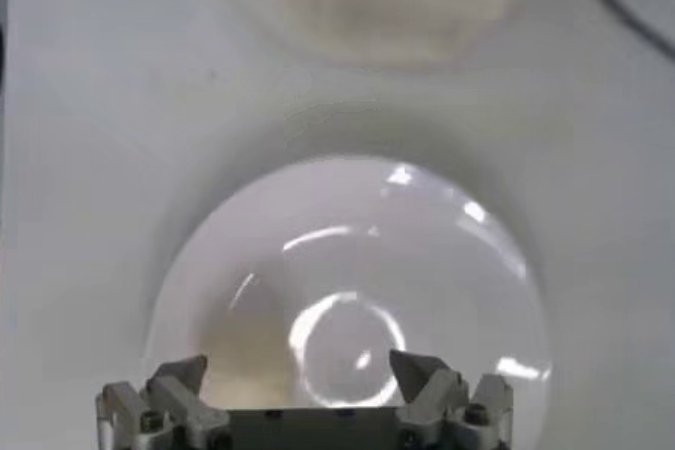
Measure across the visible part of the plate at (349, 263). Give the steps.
True span ≈ 29.7 cm
Opposite edges: (180, 253), (546, 339)
Span in the image = sqrt((546 - 180)^2 + (339 - 253)^2) = 376 px
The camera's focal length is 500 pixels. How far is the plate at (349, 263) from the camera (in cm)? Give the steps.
Depth = focal length * true span / span in the image = 500 * 29.7 / 376 = 39.5 cm
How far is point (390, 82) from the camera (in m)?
0.411
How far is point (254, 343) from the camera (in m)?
0.393
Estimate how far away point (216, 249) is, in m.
0.379
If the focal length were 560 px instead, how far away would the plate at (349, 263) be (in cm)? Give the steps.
Depth = focal length * true span / span in the image = 560 * 29.7 / 376 = 44.2 cm
